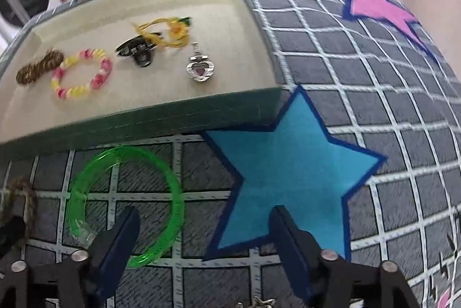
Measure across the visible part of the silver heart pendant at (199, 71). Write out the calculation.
Real size ~ 2.0 cm
Edges: (187, 72), (213, 70)
Apparent size = sqrt((213 - 187)**2 + (72 - 70)**2) = 26 px
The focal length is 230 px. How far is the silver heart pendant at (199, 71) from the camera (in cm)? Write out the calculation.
Distance = focal length * real size / apparent size = 230 * 2.0 / 26 = 17.7 cm
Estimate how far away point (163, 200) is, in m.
0.133
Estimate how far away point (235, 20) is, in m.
0.200
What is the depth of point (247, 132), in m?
0.146
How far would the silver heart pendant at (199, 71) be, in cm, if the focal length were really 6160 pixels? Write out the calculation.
Distance = focal length * real size / apparent size = 6160 * 2.0 / 26 = 473.8 cm
